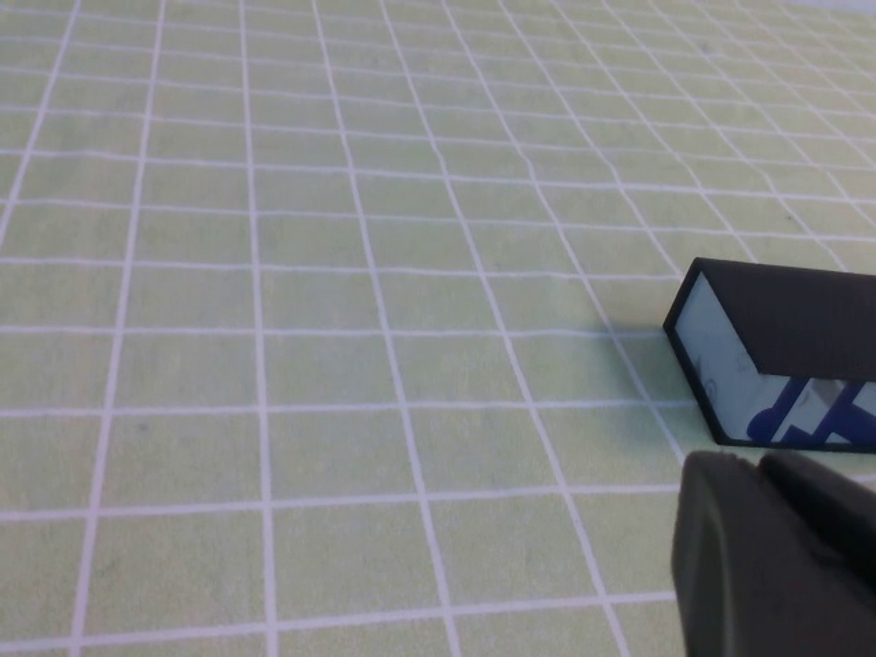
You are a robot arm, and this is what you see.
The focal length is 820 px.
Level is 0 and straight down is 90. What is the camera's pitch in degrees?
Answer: roughly 39 degrees
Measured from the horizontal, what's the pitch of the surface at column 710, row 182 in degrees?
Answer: roughly 0 degrees
